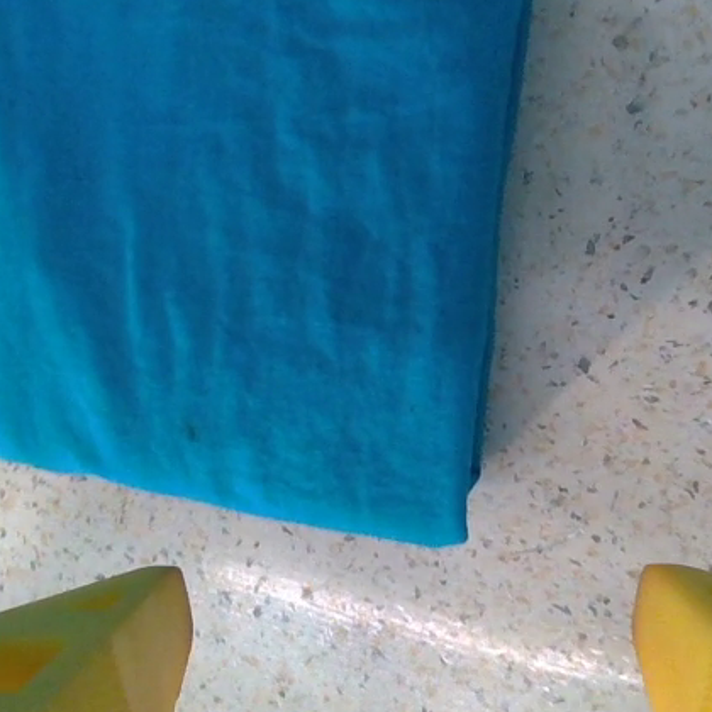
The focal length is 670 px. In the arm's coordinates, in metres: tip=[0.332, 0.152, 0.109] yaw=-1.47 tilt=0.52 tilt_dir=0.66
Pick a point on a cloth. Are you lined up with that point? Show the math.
Cloth: pixel (182, 182)
Where the gripper would land: (511, 470)
Error right in the image ≈ -0.084 m
Error up in the image ≈ 0.080 m
Image right, in the arm's axes = (cos(yaw), sin(yaw)) = (cos(-1.47), sin(-1.47)) = (0.101, -0.995)
Image up, in the arm's axes = (-sin(yaw), cos(yaw)) = (0.995, 0.101)
Move = error right × image right + error up × image up = -0.084 × (0.101, -0.995) + 0.080 × (0.995, 0.101) = (0.071, 0.092) m
New position = tip + move = (0.332, 0.152) + (0.071, 0.092) = (0.403, 0.244) m
Distance to move = √(0.071² + 0.092²) = 0.116 m
Lined up (within 0.02 m)? 0.116 ≥ 0.02, so no
